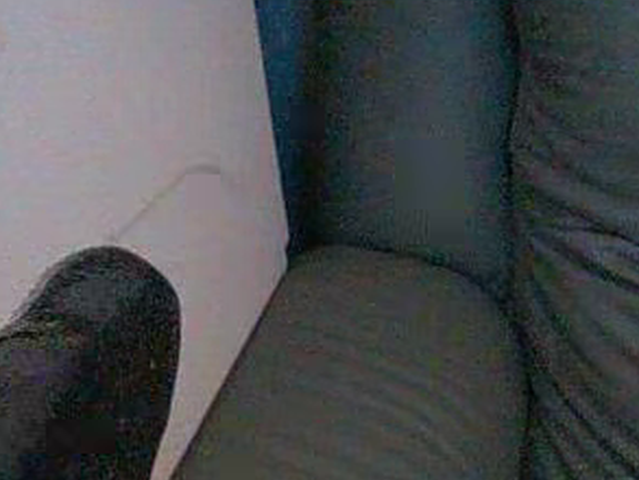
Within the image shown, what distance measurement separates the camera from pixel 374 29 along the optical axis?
0.646 metres

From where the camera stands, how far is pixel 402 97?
63.7 centimetres

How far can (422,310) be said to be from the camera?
581mm

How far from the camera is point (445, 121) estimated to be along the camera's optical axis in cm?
62.6

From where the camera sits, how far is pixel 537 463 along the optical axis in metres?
0.585

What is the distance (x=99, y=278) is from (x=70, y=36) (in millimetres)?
279

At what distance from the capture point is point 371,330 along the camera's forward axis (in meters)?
0.552

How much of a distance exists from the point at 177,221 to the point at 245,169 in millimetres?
99

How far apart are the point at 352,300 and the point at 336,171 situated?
5.02 inches

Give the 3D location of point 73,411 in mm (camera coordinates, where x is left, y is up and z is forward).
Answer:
(20, -14, 73)

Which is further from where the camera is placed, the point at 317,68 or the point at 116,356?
the point at 317,68

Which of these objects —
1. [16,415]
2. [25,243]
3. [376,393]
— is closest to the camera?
[16,415]

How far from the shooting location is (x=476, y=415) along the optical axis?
0.531 metres

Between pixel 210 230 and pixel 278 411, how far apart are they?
104 mm

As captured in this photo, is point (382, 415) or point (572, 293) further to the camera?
point (572, 293)

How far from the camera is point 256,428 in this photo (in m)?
0.462

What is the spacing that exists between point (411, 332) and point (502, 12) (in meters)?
0.231

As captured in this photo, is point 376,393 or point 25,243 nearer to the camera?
point 25,243

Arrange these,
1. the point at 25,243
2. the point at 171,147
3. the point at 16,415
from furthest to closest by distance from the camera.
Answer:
the point at 171,147 → the point at 25,243 → the point at 16,415

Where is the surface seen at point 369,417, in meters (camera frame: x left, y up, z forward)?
(-0.028, -0.098, 0.489)

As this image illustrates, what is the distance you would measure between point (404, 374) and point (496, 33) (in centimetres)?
24.8

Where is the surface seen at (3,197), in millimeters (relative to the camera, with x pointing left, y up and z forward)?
(104, 14, 305)

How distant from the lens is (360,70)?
0.653 meters
